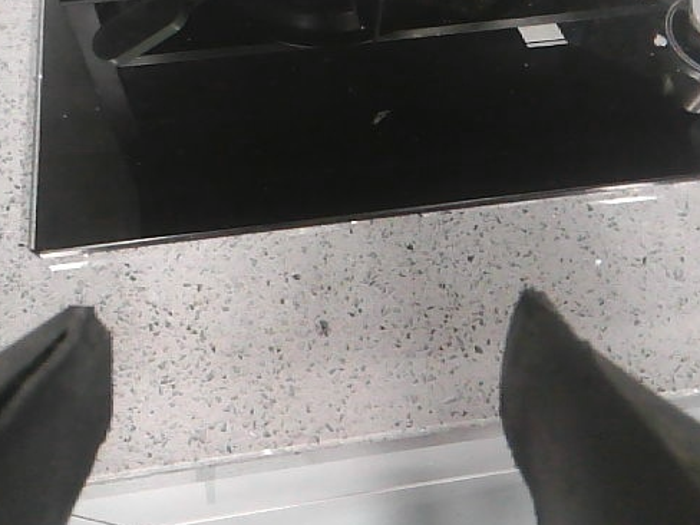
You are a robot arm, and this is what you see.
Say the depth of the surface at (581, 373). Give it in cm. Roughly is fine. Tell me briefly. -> Its depth is about 9cm.
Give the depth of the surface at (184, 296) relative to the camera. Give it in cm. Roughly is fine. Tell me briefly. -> 27cm.
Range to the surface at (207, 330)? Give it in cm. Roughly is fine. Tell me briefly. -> 27cm or so.
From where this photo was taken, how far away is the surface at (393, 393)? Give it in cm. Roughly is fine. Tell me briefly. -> It's about 27cm away.
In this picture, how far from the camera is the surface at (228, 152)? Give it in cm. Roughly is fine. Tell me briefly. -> I'd say 29cm.
